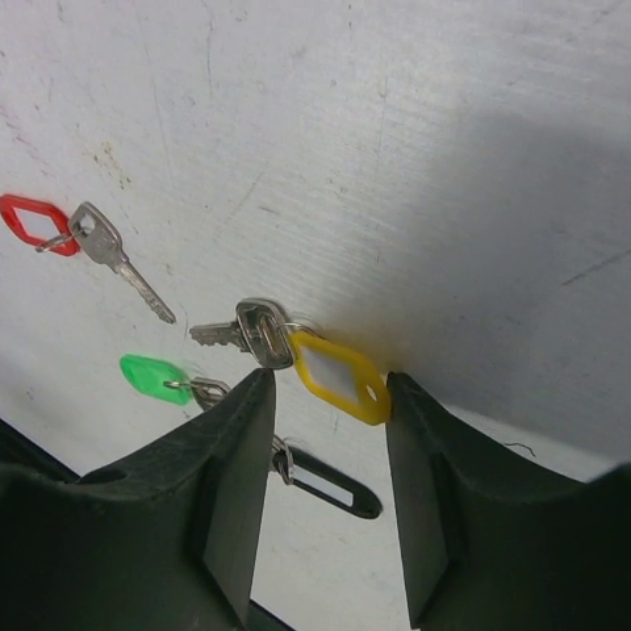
To crop this photo so the yellow tag at (335, 373) is cut out but the green key at (146, 373) stays in, which side should be trimmed: left or right? Right.
Sliding the yellow tag at (335, 373) toward the green key at (146, 373)? Push it right or left, as the camera sees it? Left.
